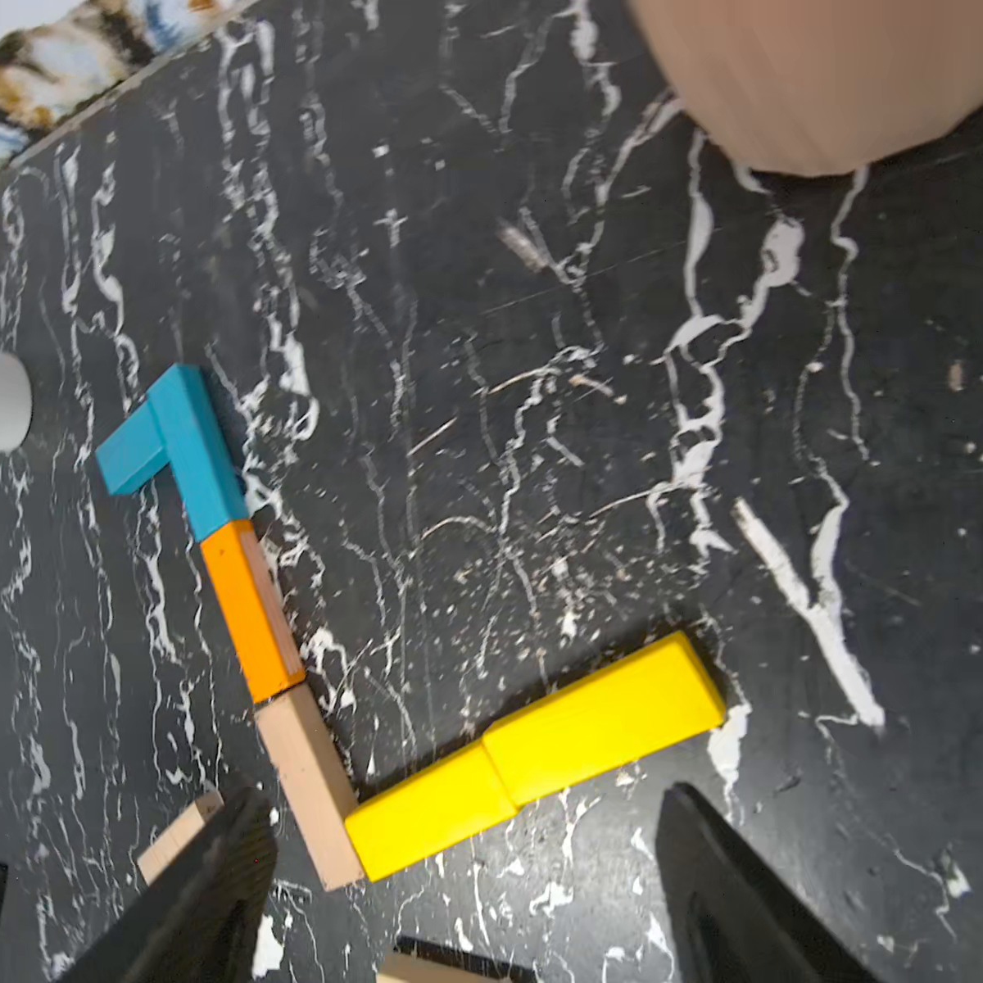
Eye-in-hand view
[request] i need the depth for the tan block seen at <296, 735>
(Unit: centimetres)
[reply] 27.8 centimetres
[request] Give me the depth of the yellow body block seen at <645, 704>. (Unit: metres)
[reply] 0.198 metres
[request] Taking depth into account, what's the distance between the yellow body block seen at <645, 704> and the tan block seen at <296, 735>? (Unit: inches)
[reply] 6.9 inches
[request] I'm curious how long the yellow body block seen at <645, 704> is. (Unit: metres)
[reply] 0.091 metres
